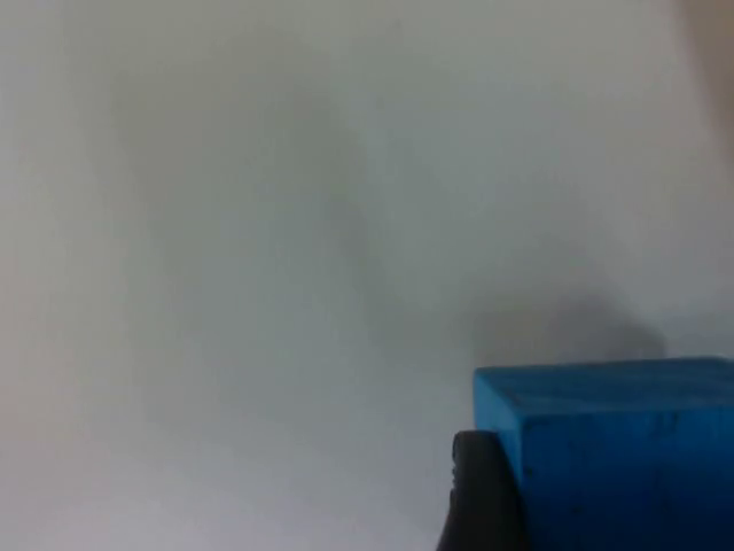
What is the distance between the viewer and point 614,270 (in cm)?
15.8

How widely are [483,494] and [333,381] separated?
7.3 cm

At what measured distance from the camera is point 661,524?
99 mm

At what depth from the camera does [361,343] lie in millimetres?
161

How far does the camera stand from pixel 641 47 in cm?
15.2

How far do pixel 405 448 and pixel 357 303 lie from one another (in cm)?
3.5

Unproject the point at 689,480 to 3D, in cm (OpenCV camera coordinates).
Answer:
(4.4, 2.7, 9.9)

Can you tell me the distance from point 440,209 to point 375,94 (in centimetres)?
2.9

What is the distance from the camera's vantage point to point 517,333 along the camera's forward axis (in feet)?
0.524

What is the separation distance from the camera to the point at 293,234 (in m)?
0.158

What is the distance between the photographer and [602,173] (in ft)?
0.510

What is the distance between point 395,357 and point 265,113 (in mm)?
62

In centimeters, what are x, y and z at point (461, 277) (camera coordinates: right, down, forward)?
(2.0, -0.2, 15.9)

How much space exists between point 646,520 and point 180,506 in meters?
0.108

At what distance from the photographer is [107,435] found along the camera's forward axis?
0.537 feet

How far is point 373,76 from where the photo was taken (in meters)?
0.154

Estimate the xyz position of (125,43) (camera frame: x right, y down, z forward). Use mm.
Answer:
(-54, -53, 155)

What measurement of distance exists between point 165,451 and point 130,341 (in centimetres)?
2.7
